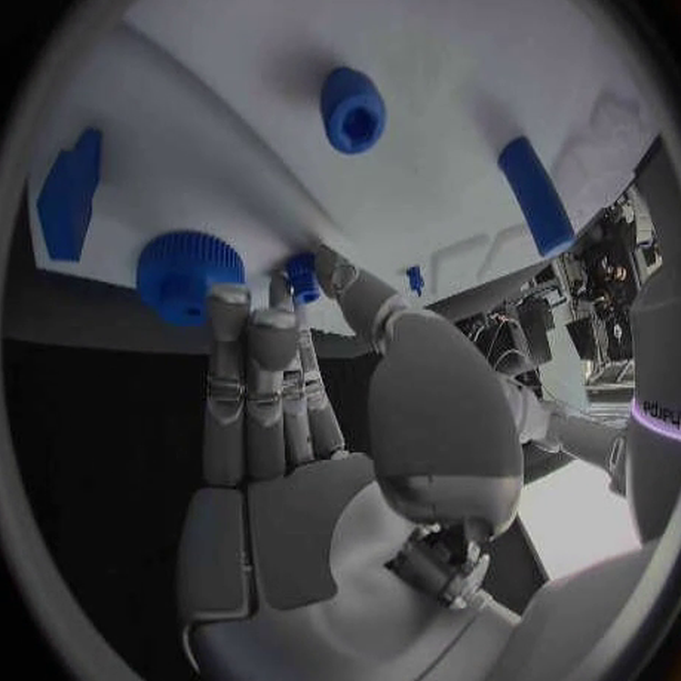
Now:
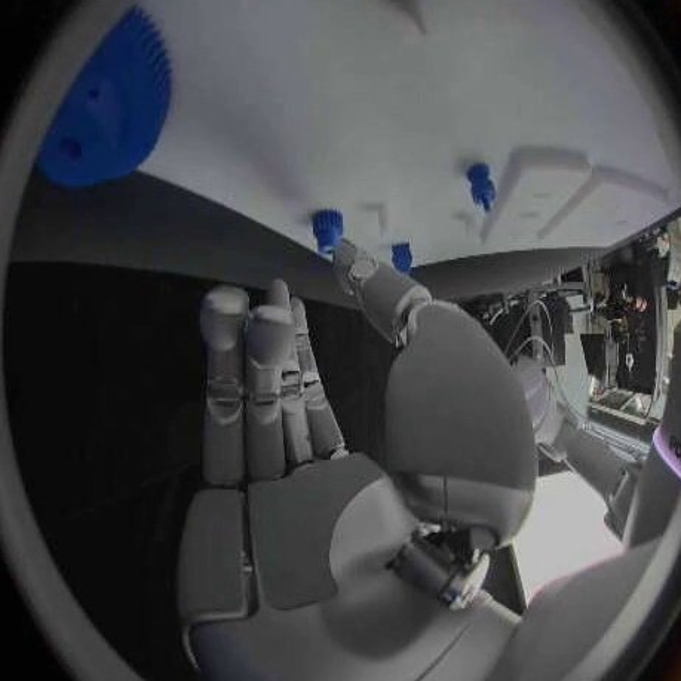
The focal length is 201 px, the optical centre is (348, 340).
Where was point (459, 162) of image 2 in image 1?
[398, 271]
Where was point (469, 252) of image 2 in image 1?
[429, 303]
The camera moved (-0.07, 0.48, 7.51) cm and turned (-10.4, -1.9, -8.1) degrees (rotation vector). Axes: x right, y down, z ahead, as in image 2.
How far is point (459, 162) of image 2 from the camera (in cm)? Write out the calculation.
In image 1: (398, 271)
Lens distortion: too large to triangulate
Depth: about 8.1 cm
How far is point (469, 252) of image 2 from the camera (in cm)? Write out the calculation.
In image 1: (429, 303)
Lens distortion: too large to triangulate
Depth: about 21.5 cm
